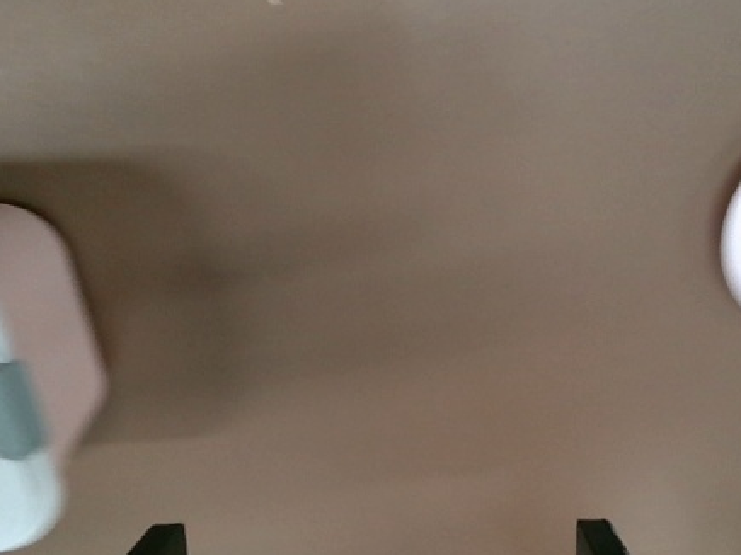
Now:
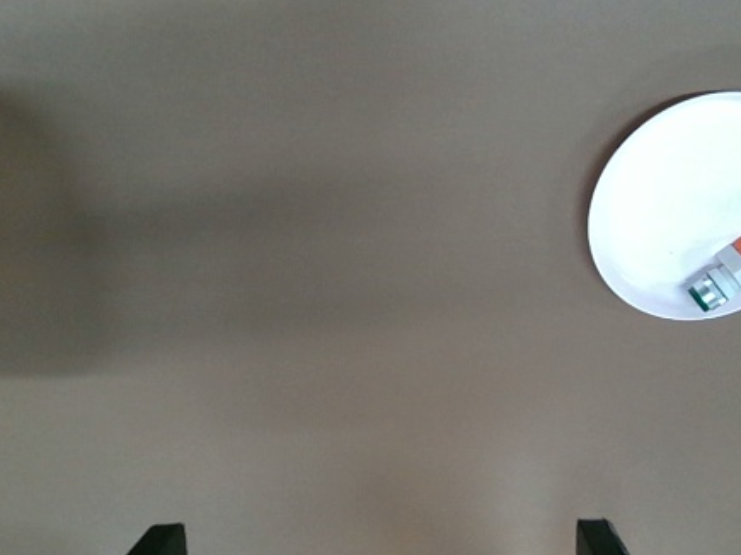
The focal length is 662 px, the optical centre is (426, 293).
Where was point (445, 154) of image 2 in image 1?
[574, 185]
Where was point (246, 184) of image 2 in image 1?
[375, 231]
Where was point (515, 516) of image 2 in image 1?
[651, 550]
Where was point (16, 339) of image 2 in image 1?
[148, 401]
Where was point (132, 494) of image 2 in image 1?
[259, 550]
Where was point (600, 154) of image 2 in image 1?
[732, 172]
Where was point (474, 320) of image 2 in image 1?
[606, 350]
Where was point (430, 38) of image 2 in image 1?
[557, 72]
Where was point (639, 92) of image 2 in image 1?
out of view
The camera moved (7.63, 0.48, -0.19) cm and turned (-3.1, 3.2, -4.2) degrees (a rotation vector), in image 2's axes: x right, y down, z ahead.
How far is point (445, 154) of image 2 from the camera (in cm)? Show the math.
Same point in image 1: (574, 185)
Lens distortion: small
With the camera's turn undone = (574, 185) rotated by (3.1, -3.2, 4.2) degrees = (546, 159)
Shift in x = 546 - 445 = 101 px
Pixels from centre = 546 - 426 = 120 px
Depth = (focal length * move right - pixels from centre * move ahead) / shift = (662 * 7.63 - 120 * (-0.19)) / 101 = (5051.06 - (-22.8)) / 101 = 5073.86 / 101 = 50.2 cm
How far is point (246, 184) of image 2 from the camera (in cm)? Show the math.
Same point in image 1: (375, 231)
Lens distortion: small
With the camera's turn undone = (375, 231) rotated by (3.1, -3.2, 4.2) degrees = (343, 189)
Shift in x = 343 - 246 = 97 px
Pixels from centre = 343 - 426 = -83 px
Depth = (focal length * move right - pixels from centre * move ahead) / shift = (662 * 7.63 - (-83) * (-0.19)) / 97 = (5051.06 - 15.77) / 97 = 5035.29 / 97 = 51.9 cm
